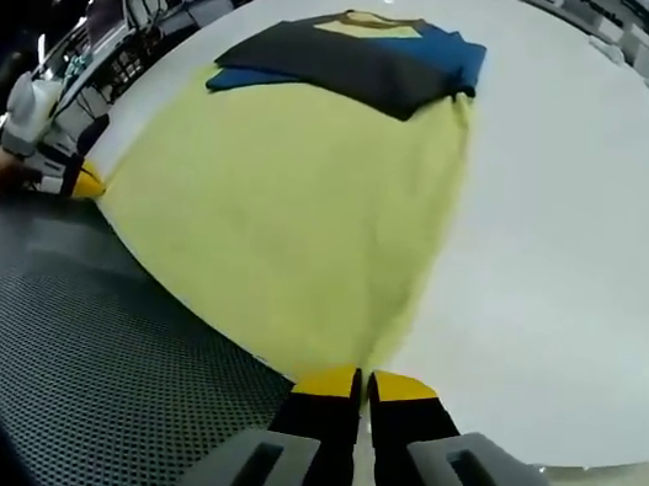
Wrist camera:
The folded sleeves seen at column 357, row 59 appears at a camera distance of 216 mm.
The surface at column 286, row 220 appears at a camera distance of 157 mm.
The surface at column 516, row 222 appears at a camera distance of 128 mm.
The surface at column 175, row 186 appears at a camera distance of 194 mm.
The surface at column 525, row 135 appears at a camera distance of 153 mm.
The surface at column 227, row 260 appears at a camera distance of 156 mm.
